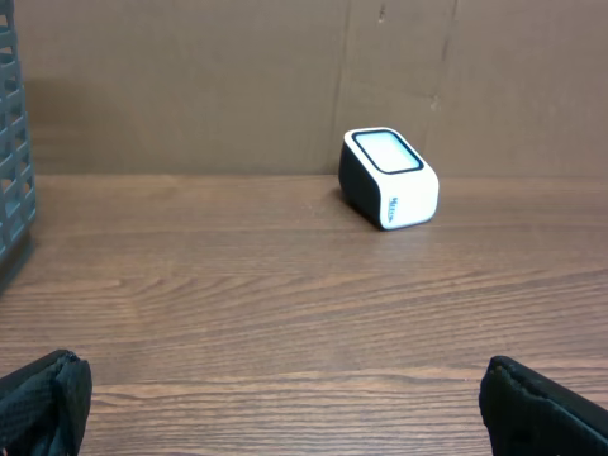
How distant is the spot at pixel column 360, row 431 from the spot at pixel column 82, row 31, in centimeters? 55.1
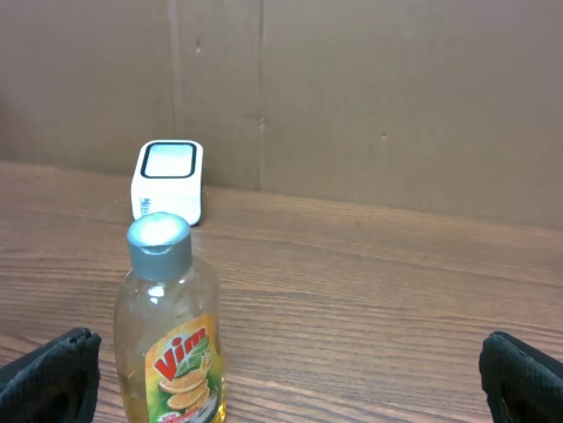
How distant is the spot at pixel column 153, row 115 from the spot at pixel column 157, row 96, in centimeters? 3.4
